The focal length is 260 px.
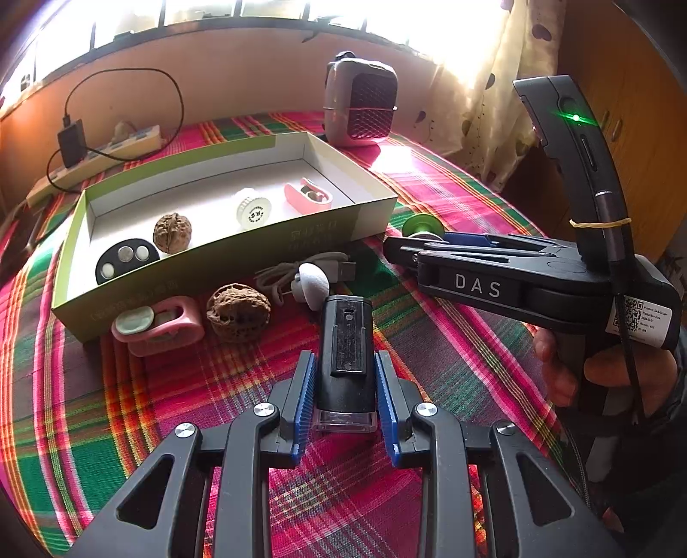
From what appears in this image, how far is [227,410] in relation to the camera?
105 millimetres

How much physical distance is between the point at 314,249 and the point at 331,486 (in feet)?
0.459

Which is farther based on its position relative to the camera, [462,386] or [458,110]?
[458,110]

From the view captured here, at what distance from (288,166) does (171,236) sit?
0.521 feet

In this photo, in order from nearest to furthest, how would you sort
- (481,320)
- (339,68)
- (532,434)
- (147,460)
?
(147,460) → (532,434) → (481,320) → (339,68)

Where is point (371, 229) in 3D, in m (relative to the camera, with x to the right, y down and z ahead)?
(0.022, -0.047, 0.197)

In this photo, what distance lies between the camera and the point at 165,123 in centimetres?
32.6

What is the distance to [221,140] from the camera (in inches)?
12.08

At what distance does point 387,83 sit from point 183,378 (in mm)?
394

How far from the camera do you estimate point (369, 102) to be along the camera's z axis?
281 millimetres

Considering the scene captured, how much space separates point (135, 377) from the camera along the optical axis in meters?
0.100

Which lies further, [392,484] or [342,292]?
[342,292]

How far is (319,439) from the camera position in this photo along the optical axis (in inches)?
4.14

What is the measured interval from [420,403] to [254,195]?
160 millimetres

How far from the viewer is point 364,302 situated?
130 mm

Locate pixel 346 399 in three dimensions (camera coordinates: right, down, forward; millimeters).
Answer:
(1, 44, 102)

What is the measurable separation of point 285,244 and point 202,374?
88mm

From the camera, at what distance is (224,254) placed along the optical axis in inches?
5.14

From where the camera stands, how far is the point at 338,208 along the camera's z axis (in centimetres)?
15.9

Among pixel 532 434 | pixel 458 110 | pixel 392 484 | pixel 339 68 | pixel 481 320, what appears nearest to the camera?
pixel 392 484

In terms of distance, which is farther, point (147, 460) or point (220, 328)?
point (220, 328)

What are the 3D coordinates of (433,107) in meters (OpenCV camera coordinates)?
(0.257, -0.524, 0.587)

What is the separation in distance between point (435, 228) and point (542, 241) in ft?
0.261
